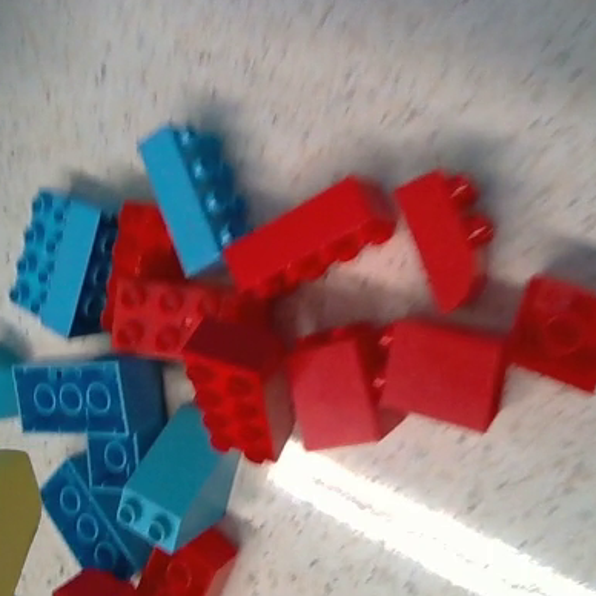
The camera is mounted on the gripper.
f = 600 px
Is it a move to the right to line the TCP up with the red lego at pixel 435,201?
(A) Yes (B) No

(A)

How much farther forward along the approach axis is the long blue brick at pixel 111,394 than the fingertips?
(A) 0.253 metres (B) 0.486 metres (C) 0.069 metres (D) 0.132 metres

(D)

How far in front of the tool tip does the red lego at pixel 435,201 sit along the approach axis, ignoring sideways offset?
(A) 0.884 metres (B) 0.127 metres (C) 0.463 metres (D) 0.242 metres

(B)

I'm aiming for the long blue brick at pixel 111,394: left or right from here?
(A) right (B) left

(B)

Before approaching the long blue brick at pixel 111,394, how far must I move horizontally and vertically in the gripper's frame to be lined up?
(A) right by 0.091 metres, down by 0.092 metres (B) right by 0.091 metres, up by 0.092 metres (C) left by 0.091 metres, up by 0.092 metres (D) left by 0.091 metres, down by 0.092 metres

(D)

